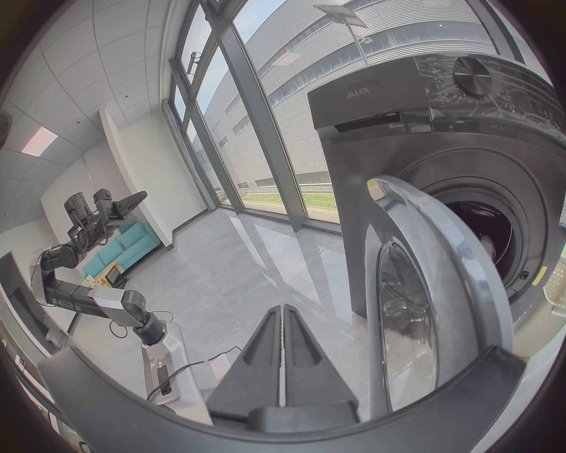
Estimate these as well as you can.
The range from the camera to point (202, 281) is 128.9cm.
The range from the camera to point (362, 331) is 54.9cm.
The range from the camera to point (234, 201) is 252.3cm.
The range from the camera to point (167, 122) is 258.4cm.
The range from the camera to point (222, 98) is 132.0cm.
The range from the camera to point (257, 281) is 106.9cm.
